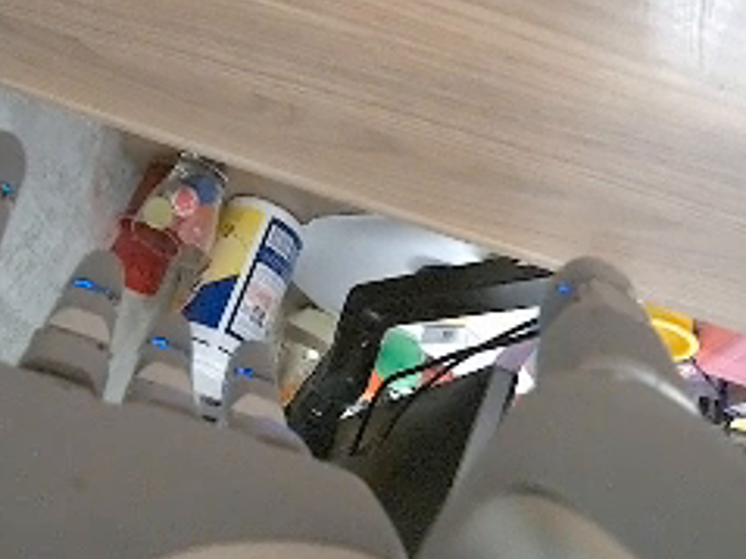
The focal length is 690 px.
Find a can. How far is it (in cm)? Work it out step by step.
Pixel: (248, 267)
Endpoints: (197, 283), (278, 315)
Size in pixels = √((278 - 197)² + (315 - 283)²) = 87 px
True size ≈ 9.9 cm
Depth = focal length · true size / size in pixels = 690 · 9.9 / 87 = 78.5 cm
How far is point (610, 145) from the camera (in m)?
0.357
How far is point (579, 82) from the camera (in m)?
0.332
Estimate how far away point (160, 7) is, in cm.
40.2
